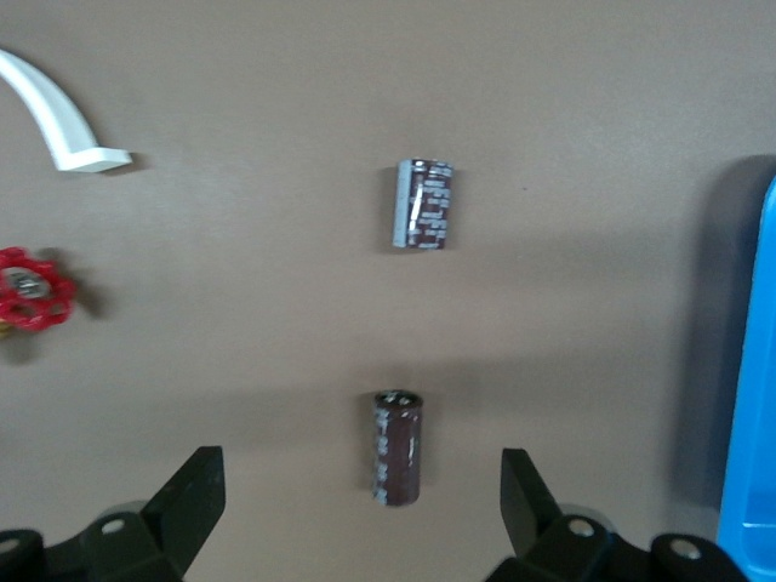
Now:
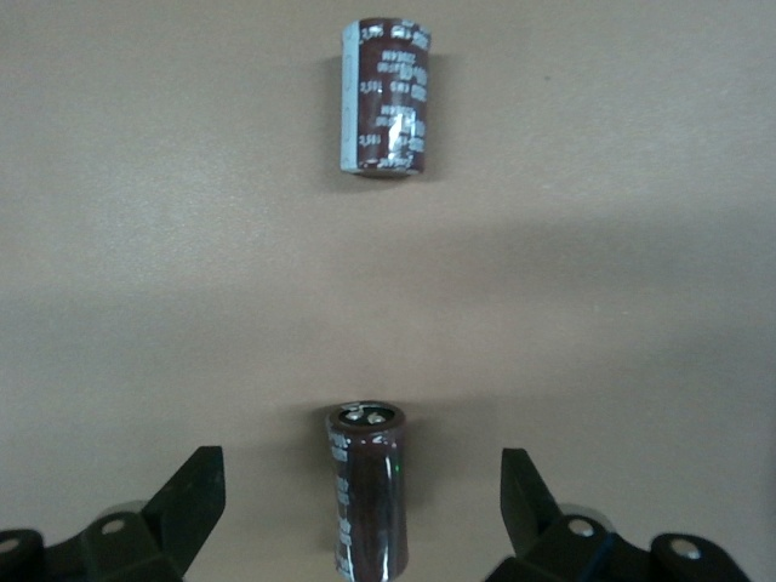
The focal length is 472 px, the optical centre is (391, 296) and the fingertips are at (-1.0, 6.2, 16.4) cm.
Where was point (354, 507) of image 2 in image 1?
[389, 456]
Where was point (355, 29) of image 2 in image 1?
[408, 164]
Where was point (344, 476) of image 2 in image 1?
[383, 435]
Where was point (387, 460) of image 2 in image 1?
[411, 427]
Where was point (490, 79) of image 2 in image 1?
[489, 188]
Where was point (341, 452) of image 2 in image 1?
[382, 421]
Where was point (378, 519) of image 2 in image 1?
[404, 465]
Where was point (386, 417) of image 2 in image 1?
[411, 400]
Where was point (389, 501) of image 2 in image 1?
[411, 453]
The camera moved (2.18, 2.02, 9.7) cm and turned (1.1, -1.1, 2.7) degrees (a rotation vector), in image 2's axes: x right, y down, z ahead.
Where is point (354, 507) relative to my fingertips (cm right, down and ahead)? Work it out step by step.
Same point in image 1: (389, 456)
Lens distortion: small
With the camera's turn undone = (389, 456) rotated by (-1.1, 1.1, -2.7) degrees = (406, 466)
Disparity in x = 406 - 354 = 52 px
Pixels from centre = 406 - 391 = 15 px
Depth = (focal length * move right - pixels from centre * move ahead) / disparity = (472 * 2.18 - 15 * 9.7) / 52 = (1028.96 - 145.5) / 52 = 883.46 / 52 = 17.0 cm
Right of the camera = (x - centre x) * depth / focal length = (354 - 391) * 17.0 / 472 = -1.3 cm
Down from the camera = (y - centre y) * depth / focal length = (507 - 296) * 17.0 / 472 = 7.6 cm
From the fingertips = (right, down, depth) - fingertips = (-1.3, 7.6, 17.0) - (-1.0, 6.2, 16.4) = (-0.3, 1.4, 0.6) cm
If I closed now, would that point be between the fingertips? maybe
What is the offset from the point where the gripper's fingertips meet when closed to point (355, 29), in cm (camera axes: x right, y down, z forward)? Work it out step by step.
Same point in image 1: (408, 164)
Lens distortion: small
With the camera's turn undone = (408, 164) rotated by (-1.1, 1.1, -2.7) degrees = (411, 173)
Disparity in y = 173 - 29 = 144 px
Pixels from centre = 173 - 296 = -123 px
Depth = (focal length * move down - pixels from centre * move ahead) / disparity = (472 * 2.02 - (-123) * 9.7) / 144 = (953.44 - (-1193.1)) / 144 = 2146.54 / 144 = 14.9 cm
Right of the camera = (x - centre x) * depth / focal length = (355 - 391) * 14.9 / 472 = -1.1 cm
Down from the camera = (y - centre y) * depth / focal length = (29 - 296) * 14.9 / 472 = -8.4 cm
From the fingertips = (right, down, depth) - fingertips = (-1.1, -8.4, 14.9) - (-1.0, 6.2, 16.4) = (-0.1, -14.6, -1.5) cm
If I closed now, would that point be between the fingertips? no
